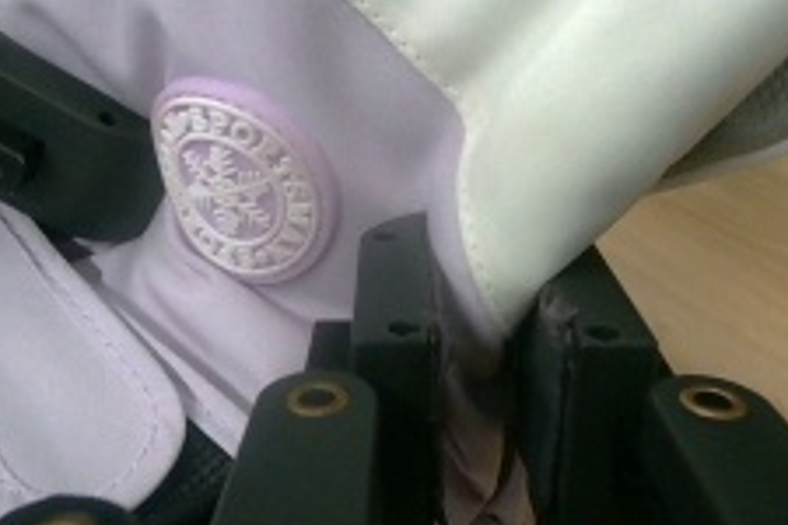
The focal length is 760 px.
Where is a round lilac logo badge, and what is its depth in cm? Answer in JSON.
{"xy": [239, 183], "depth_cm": 9.5}
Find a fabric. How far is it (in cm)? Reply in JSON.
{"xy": [478, 355], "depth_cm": 9.5}
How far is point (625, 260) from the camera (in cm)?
26.3
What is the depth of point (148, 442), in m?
0.084
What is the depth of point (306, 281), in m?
0.098
